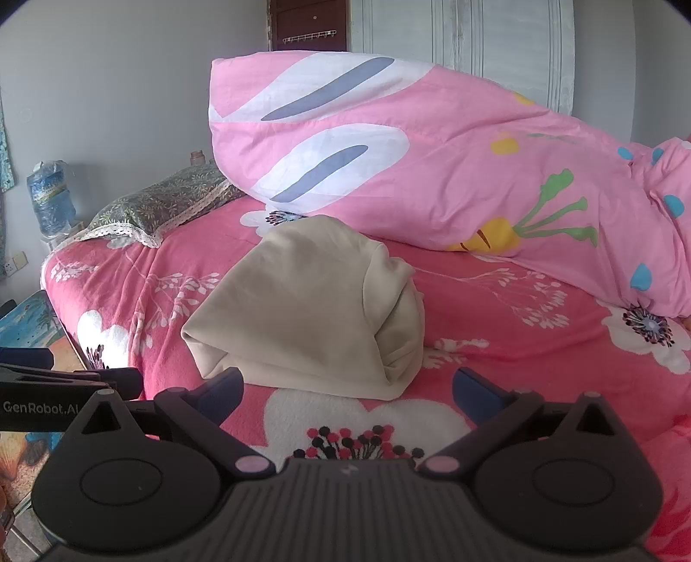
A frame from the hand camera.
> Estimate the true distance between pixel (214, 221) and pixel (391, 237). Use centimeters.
approx 41.7 cm
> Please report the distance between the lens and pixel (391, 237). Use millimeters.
Somewhere near 580 mm.
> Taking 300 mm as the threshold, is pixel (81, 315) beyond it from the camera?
yes
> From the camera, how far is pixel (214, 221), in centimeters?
About 70.2 cm from the camera.
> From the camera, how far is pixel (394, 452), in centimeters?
The camera is 23.9 cm from pixel (394, 452).
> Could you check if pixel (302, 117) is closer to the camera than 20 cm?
no
